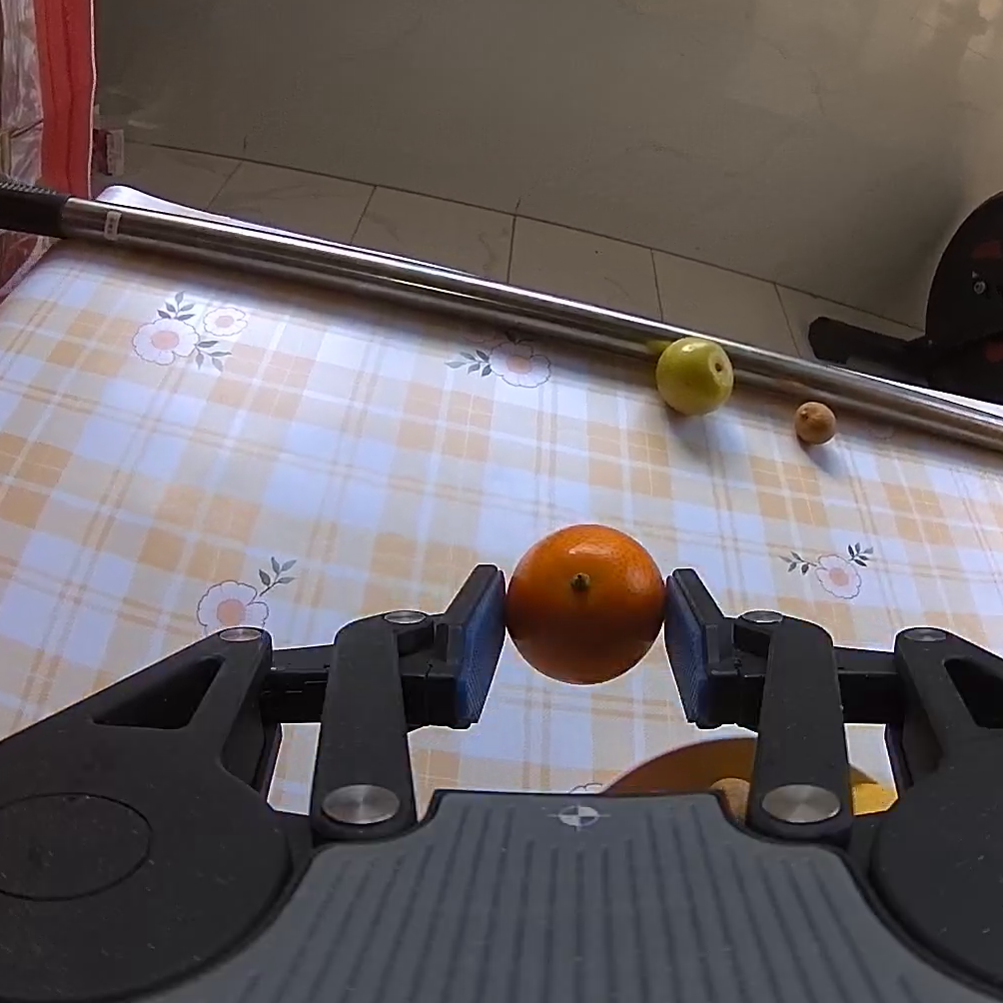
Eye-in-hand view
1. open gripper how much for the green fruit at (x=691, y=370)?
46 mm
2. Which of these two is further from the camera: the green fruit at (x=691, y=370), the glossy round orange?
the green fruit
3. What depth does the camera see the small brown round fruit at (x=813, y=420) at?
472 mm
